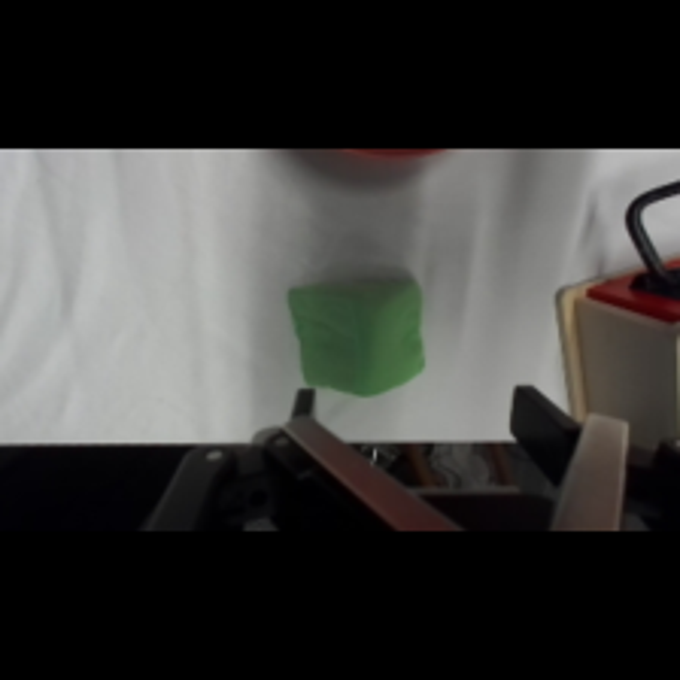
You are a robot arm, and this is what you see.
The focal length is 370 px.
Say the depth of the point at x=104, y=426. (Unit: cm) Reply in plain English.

Close to 31.1 cm.

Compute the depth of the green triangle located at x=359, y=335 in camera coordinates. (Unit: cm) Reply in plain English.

Close to 25.5 cm.

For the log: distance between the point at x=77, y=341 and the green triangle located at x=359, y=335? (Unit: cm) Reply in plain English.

roughly 22.1 cm

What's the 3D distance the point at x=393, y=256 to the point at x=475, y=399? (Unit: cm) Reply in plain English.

About 14.5 cm.

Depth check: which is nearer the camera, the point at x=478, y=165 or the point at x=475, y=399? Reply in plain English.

the point at x=478, y=165

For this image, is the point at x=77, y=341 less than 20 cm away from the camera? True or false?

false

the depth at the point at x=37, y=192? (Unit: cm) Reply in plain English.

Estimated at 25.3 cm.

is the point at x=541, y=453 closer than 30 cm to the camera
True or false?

true

